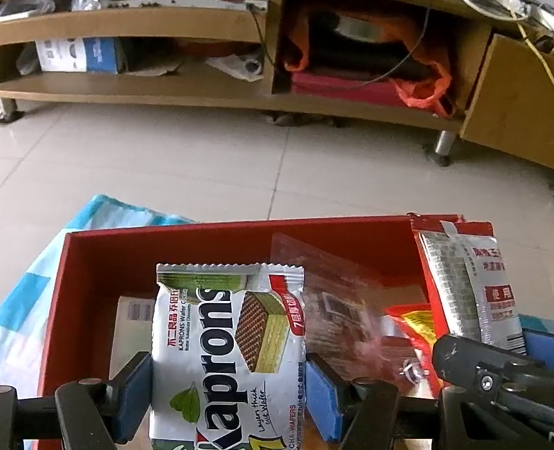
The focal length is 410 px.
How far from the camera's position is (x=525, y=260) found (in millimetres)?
738

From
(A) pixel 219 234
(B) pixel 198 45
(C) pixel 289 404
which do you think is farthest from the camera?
(B) pixel 198 45

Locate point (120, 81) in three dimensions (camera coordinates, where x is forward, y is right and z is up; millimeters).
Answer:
(833, -339, 328)

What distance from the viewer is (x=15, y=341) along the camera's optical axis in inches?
9.78

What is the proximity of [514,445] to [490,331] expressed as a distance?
0.105 metres

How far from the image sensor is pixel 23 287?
11.14 inches

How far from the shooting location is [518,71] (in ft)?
2.084

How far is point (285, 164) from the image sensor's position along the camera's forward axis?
0.848m

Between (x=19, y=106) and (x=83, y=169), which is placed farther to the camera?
(x=19, y=106)

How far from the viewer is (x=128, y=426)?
3.86 inches

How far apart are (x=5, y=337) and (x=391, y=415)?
28.5 centimetres

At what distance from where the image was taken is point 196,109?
0.967m

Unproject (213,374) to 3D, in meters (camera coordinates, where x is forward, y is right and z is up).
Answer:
(0.134, -0.022, -0.051)

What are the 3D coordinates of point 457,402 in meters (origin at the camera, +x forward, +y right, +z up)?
(0.085, 0.044, -0.040)

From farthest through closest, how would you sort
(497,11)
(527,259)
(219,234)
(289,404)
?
(527,259), (497,11), (219,234), (289,404)

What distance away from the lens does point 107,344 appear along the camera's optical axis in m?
0.244

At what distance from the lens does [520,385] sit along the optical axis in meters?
0.095

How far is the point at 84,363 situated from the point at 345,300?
16.9 centimetres

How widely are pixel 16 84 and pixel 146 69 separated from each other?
351 mm

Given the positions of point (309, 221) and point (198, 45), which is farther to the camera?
point (198, 45)

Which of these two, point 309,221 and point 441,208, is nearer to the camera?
point 309,221

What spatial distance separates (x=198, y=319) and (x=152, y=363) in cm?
2.3

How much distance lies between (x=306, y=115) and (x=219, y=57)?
0.800 feet
